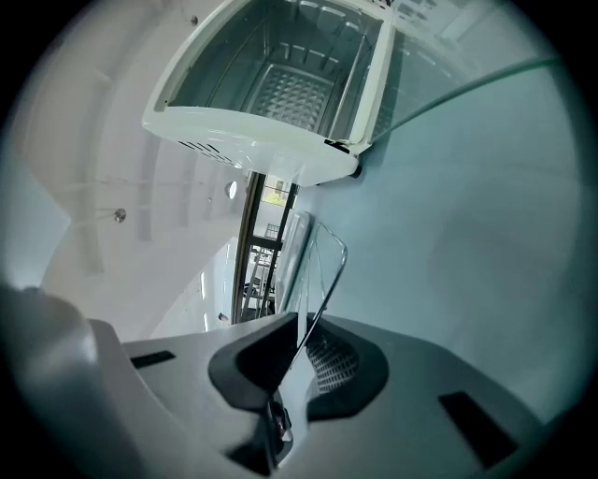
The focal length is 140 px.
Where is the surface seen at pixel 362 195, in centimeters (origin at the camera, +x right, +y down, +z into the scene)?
(7.2, -5.9, 15.8)

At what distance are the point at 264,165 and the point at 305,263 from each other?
0.213 meters

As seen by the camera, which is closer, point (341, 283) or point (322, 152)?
point (322, 152)

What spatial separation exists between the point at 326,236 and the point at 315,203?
13.6 centimetres

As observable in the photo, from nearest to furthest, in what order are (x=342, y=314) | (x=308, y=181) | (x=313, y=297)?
(x=342, y=314) < (x=313, y=297) < (x=308, y=181)

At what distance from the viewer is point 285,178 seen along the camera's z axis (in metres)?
0.304

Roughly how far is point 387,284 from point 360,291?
0.033 m

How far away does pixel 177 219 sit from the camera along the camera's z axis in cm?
304.0

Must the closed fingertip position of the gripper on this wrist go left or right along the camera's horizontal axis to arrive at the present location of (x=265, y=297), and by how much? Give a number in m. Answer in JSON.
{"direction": "left", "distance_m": 0.262}

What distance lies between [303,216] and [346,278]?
26.0cm

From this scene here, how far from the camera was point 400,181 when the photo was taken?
10.3 centimetres

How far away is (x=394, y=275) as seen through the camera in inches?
3.75

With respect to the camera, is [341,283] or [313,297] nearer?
[341,283]

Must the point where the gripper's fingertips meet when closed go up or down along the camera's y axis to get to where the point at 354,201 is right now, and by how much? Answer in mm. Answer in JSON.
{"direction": "up", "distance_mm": 107}

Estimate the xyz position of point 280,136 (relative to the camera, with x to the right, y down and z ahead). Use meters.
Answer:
(-0.020, -0.102, 0.114)

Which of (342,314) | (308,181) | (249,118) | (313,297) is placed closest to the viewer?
(249,118)

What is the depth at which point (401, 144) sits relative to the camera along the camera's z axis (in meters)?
0.102

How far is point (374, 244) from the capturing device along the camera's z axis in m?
0.124

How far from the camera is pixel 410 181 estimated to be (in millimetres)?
92

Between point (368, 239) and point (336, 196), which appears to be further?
point (336, 196)

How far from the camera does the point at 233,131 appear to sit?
4.09 inches

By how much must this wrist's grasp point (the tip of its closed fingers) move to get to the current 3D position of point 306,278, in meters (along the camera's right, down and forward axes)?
(0.015, 0.017, 0.176)

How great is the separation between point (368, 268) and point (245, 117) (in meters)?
0.185

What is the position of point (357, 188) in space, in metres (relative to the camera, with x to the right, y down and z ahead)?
(0.072, -0.072, 0.171)

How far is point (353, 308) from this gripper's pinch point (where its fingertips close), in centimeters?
6.4

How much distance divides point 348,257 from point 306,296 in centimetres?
13.8

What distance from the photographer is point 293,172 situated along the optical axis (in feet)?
0.724
